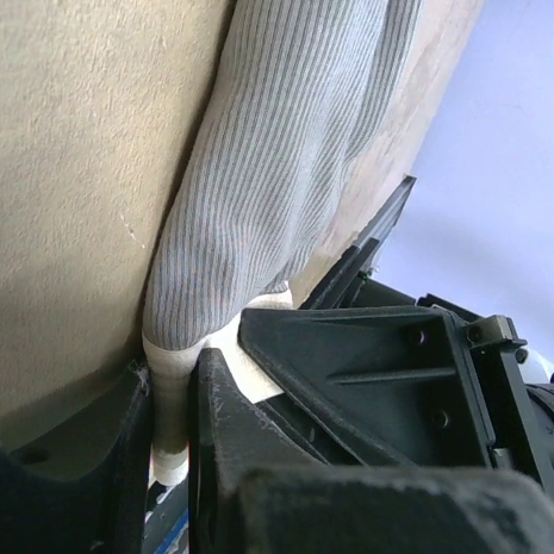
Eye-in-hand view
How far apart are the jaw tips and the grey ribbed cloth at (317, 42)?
about 8.9 cm
